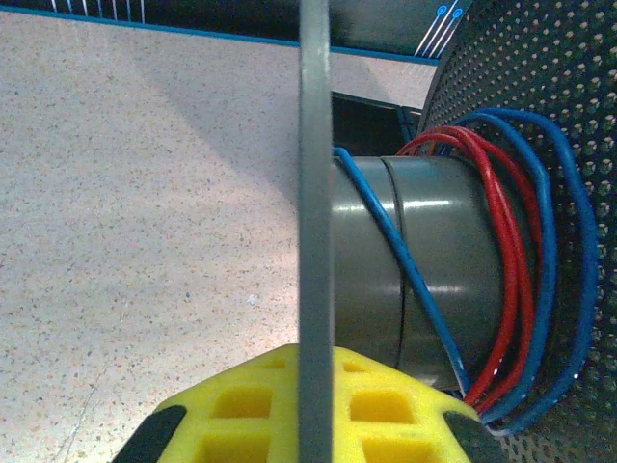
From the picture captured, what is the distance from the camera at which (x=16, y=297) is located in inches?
12.70

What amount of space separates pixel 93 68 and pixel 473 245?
20.45 inches

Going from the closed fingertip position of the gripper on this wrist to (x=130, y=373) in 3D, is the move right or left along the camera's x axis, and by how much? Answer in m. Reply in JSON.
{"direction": "left", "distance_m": 0.155}

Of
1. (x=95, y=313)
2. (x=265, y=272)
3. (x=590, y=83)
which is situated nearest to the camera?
(x=590, y=83)

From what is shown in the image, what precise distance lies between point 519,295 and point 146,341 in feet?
1.034

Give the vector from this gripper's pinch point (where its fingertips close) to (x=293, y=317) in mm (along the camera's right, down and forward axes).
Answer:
(-17, 57, 300)

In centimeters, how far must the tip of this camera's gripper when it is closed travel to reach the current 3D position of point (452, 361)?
5.5

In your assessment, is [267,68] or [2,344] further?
[267,68]

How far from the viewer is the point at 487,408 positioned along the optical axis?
13.1 cm

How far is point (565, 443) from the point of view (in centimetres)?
12.2

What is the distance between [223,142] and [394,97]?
326 millimetres

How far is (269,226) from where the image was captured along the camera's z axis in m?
0.439

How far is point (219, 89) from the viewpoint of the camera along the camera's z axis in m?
0.521

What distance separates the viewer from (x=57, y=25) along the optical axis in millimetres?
485

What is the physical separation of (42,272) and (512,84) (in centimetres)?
38.7

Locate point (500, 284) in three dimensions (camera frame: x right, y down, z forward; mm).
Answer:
(65, 18, 127)

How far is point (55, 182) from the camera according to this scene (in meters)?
0.383

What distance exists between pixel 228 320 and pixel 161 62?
1.217 feet

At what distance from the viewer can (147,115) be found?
1.512 feet

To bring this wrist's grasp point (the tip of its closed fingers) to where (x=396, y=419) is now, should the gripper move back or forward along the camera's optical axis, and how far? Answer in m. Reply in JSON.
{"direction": "back", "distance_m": 0.022}

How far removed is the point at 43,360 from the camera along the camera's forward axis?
0.307m

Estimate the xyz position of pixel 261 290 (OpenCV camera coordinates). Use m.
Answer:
(-0.049, 0.063, 0.397)

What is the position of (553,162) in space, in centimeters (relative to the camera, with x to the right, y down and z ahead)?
(8.4, -2.3, 12.7)

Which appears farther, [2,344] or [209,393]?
[2,344]

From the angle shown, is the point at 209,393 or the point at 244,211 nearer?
the point at 209,393

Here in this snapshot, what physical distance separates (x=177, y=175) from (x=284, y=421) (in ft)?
1.350

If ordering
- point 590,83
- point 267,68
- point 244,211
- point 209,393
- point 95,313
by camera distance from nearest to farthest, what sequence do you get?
1. point 209,393
2. point 590,83
3. point 95,313
4. point 244,211
5. point 267,68
